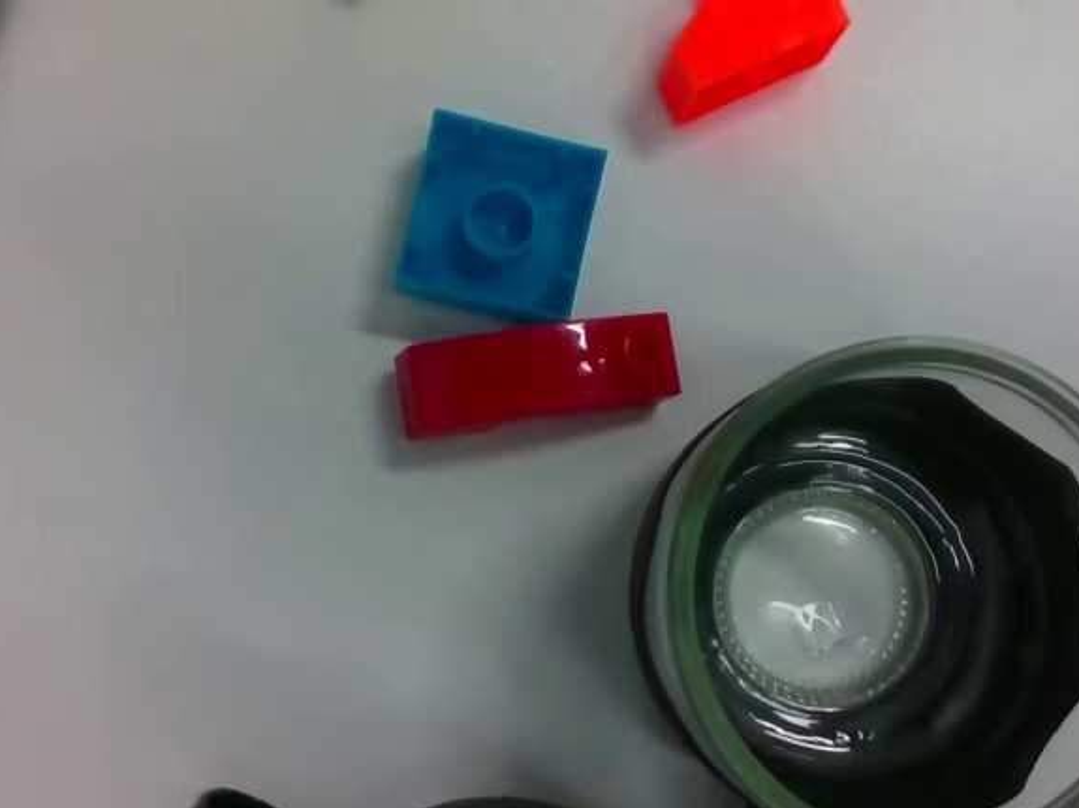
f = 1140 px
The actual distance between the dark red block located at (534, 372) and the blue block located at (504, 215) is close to 3 centimetres.
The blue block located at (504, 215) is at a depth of 21 centimetres.
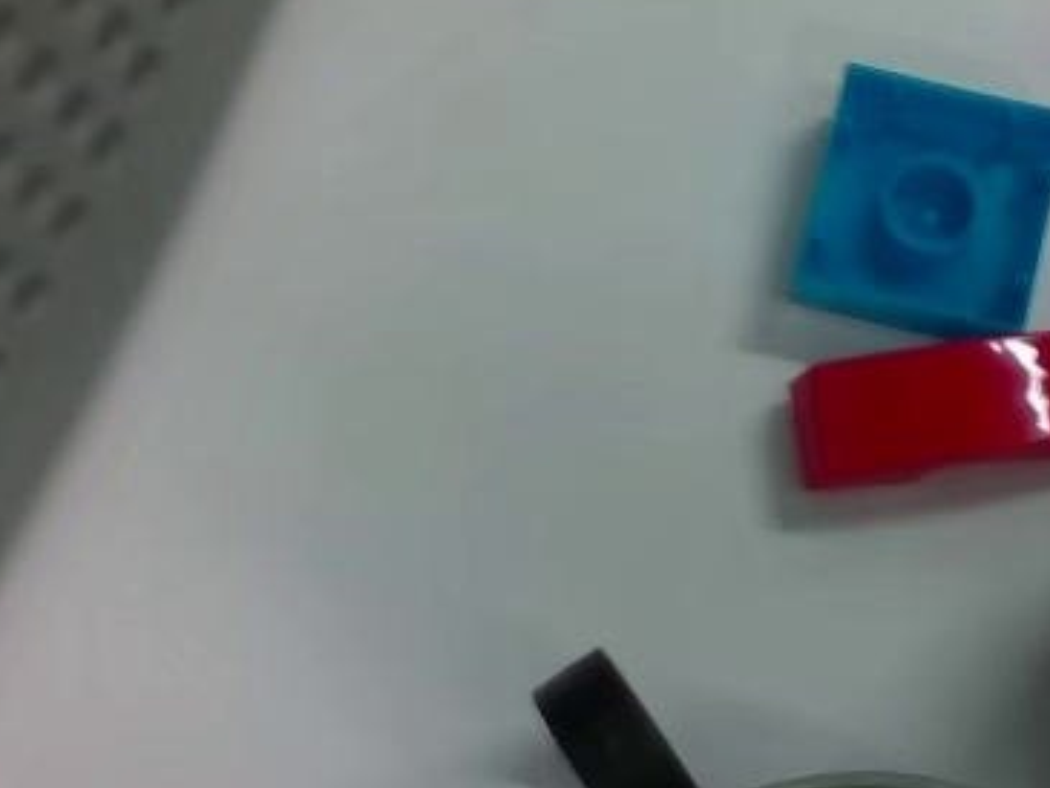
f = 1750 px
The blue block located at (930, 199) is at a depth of 24 centimetres.
